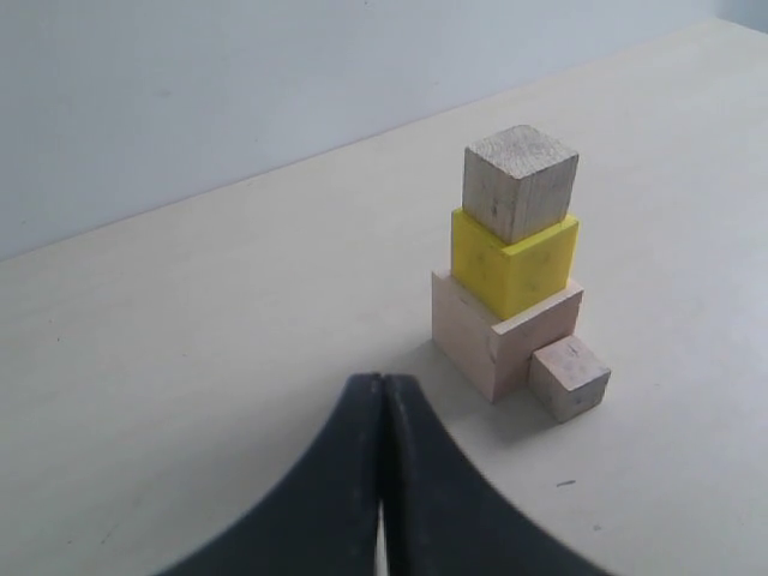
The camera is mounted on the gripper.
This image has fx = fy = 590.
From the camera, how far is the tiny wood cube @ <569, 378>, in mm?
389
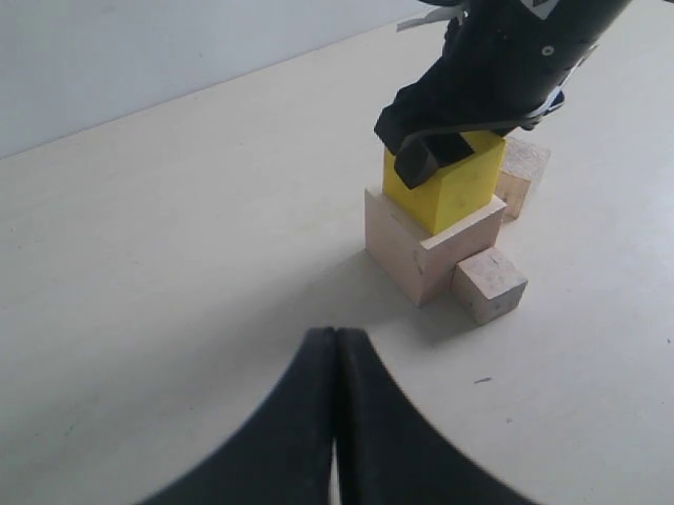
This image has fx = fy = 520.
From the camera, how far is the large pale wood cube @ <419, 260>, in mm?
391
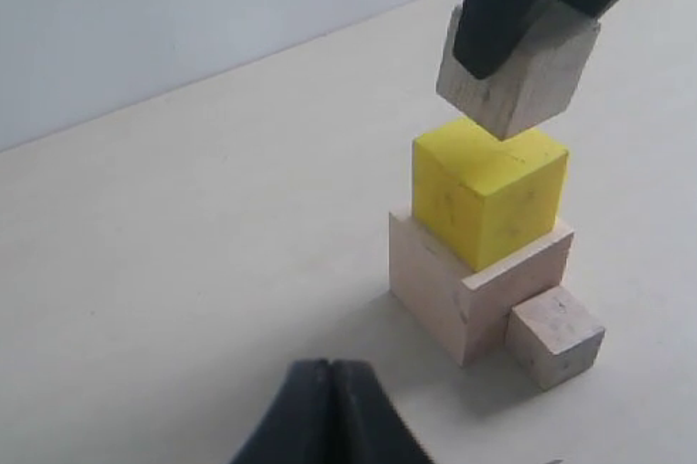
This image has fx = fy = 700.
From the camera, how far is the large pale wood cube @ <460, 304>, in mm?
406
